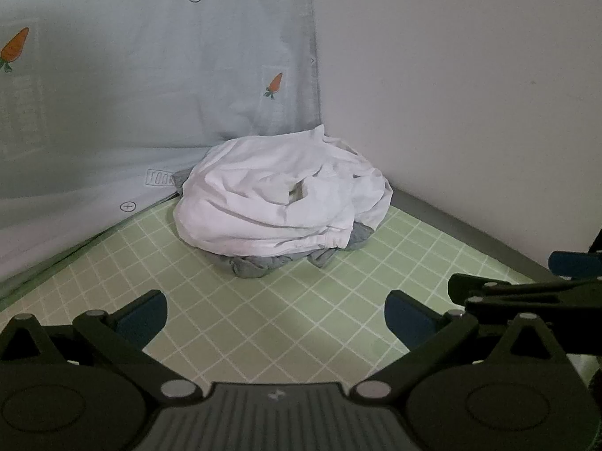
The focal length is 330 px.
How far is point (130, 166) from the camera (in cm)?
56.5
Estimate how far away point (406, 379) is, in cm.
6.2
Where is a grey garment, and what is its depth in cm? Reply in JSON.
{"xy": [252, 267], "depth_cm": 49.6}
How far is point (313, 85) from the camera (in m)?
0.649
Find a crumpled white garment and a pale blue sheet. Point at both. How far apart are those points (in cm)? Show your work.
Crumpled white garment: at (276, 198), depth ≈ 49.4 cm
Pale blue sheet: at (121, 48), depth ≈ 43.6 cm
Difference across the image ≈ 34.7 cm
Depth difference = 49.4 − 43.6 = 5.8 cm
Total distance = √(difference across the image² + depth difference²) = √(34.7² + 5.8²) = 35.2 cm
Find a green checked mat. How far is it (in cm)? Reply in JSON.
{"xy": [284, 336], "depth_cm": 41.6}
